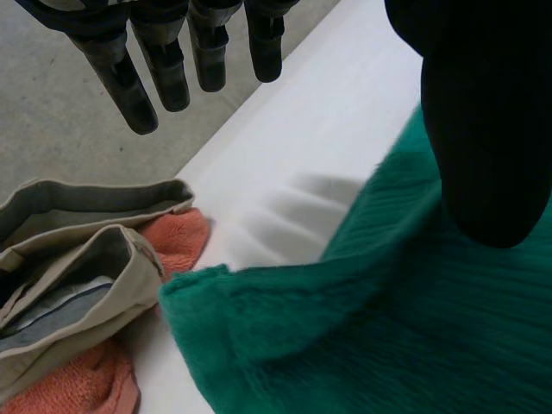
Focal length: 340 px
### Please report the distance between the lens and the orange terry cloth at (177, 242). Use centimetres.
27.7 centimetres

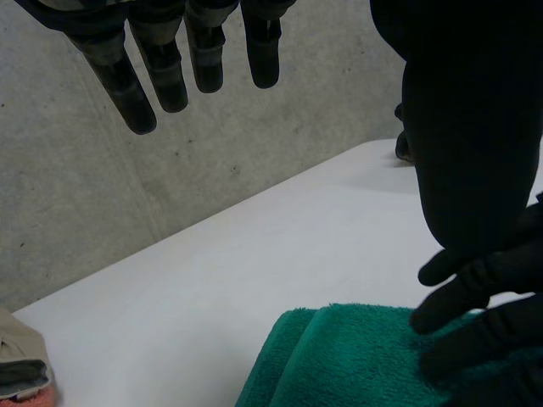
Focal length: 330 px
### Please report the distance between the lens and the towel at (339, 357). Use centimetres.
20.0 centimetres

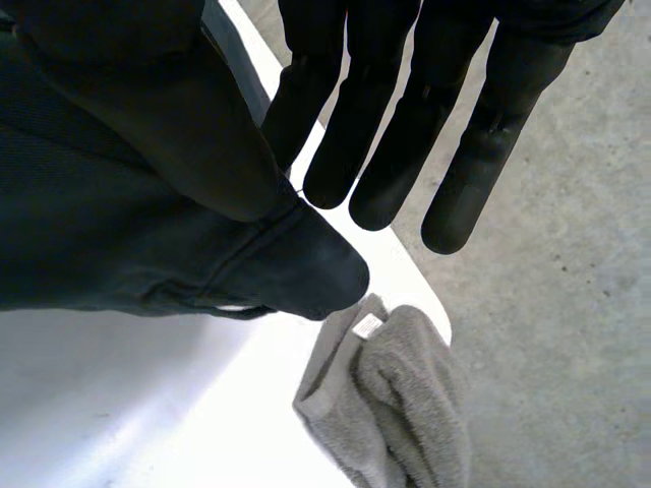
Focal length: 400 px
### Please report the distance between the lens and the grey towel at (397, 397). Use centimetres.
34.3 centimetres

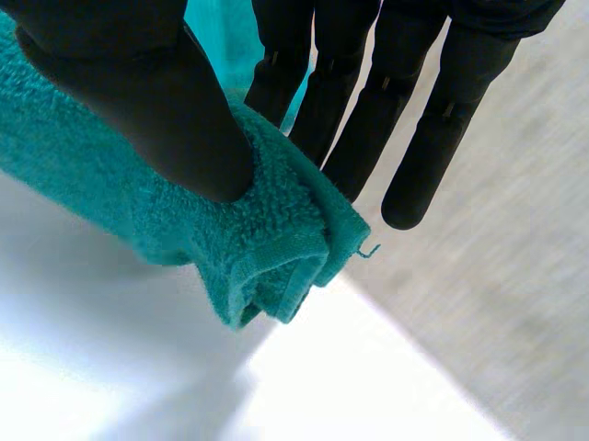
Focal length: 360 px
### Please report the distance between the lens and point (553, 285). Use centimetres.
52.6 centimetres

